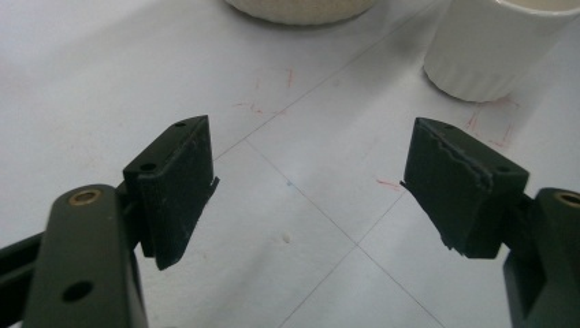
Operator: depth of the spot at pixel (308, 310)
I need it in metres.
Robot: Approx. 0.139 m
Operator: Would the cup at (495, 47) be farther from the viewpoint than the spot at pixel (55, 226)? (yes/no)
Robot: Yes
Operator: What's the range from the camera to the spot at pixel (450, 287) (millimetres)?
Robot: Approx. 145 mm
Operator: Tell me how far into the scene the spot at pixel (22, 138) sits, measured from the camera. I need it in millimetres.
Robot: Approx. 185 mm
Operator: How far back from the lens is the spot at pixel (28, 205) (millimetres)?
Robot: Approx. 162 mm
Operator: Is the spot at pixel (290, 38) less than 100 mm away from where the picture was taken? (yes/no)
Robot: No
